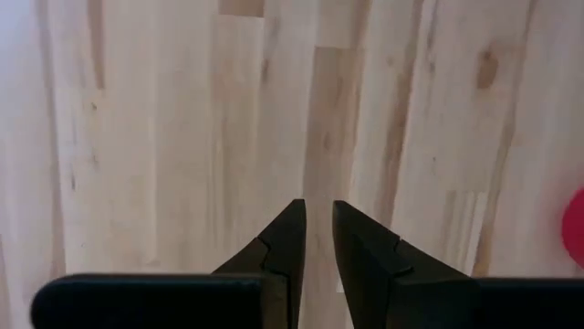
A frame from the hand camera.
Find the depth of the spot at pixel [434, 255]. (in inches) 11.3
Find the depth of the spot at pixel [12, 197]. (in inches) 10.7
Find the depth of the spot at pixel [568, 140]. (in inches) 10.6
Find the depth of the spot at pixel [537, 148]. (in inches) 10.6
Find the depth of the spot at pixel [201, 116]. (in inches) 10.3
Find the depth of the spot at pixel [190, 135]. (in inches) 10.4
